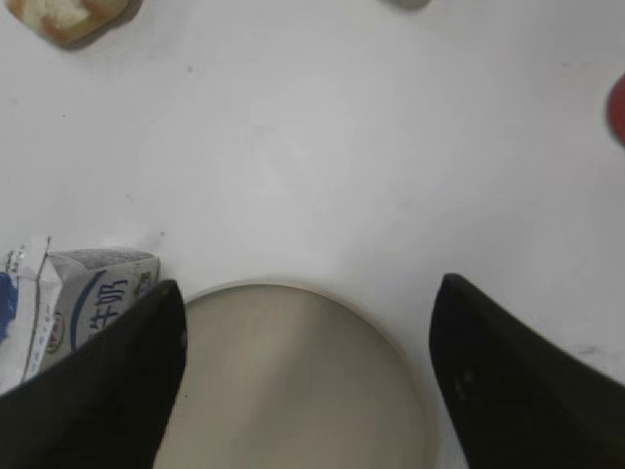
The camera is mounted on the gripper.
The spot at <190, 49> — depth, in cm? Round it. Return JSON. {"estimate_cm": 33}
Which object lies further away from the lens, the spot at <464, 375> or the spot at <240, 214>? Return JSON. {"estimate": "spot at <240, 214>"}
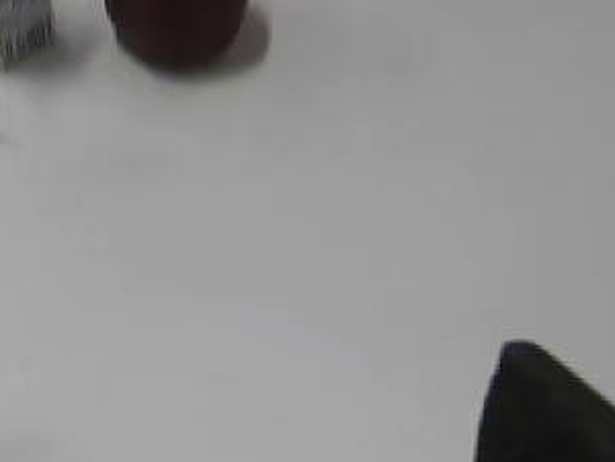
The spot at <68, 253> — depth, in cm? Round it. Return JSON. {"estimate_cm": 43}
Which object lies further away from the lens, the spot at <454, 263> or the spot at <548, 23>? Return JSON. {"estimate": "spot at <548, 23>"}
